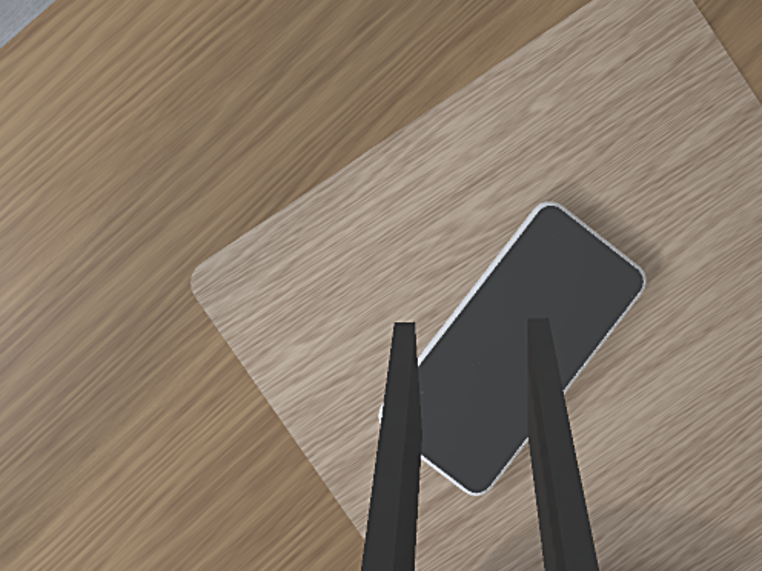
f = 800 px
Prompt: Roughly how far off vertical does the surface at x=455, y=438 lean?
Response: 90°

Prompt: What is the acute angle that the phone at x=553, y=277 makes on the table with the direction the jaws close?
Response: 50°

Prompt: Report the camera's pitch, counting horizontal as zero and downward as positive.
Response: 84°

